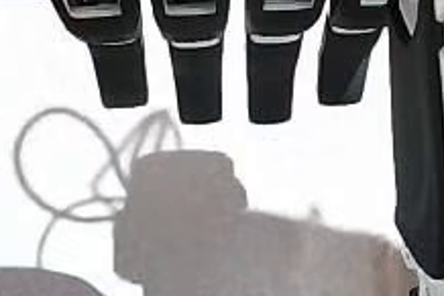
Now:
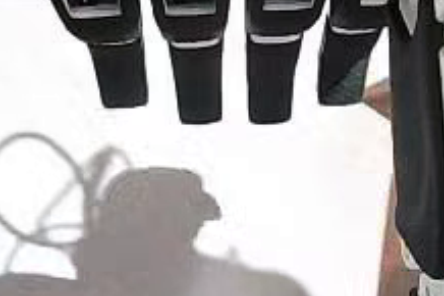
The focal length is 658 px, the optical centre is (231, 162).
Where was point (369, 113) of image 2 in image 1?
out of view
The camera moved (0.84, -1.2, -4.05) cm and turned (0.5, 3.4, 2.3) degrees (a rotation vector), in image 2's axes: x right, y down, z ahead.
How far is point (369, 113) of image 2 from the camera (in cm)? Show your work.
In image 1: out of view, so can't triangulate
Depth ~ 58.7 cm
